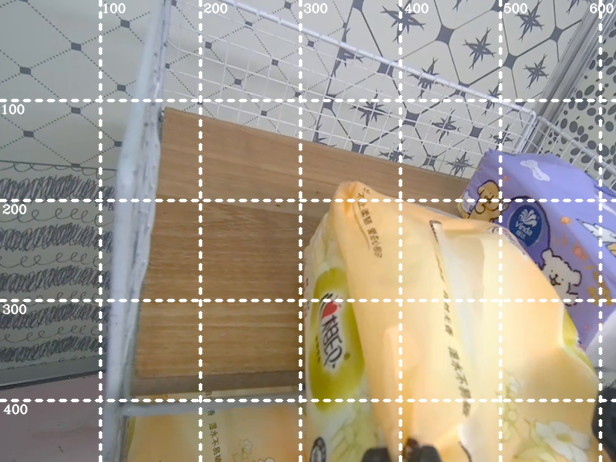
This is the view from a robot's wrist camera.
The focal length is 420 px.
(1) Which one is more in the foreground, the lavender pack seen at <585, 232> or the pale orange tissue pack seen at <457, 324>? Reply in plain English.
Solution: The pale orange tissue pack is in front.
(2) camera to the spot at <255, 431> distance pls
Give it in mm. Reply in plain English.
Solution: 260 mm, roughly.
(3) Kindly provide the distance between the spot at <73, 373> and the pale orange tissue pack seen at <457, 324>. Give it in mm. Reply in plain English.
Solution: My estimate is 611 mm.
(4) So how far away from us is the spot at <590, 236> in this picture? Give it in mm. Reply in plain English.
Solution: Depth: 182 mm.
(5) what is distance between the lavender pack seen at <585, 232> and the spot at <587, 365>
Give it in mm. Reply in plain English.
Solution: Somewhere around 86 mm.
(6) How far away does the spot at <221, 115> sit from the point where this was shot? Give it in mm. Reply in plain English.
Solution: About 492 mm.
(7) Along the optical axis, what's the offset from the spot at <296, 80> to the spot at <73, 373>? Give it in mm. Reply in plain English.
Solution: That's about 114 mm.
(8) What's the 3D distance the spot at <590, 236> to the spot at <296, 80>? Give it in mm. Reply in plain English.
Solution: About 384 mm apart.
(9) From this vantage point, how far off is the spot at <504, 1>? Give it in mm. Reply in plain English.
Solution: 515 mm.
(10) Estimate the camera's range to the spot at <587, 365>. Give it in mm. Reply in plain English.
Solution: About 123 mm from the camera.
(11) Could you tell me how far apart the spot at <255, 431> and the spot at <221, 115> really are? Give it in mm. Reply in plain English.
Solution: I'd say 332 mm.
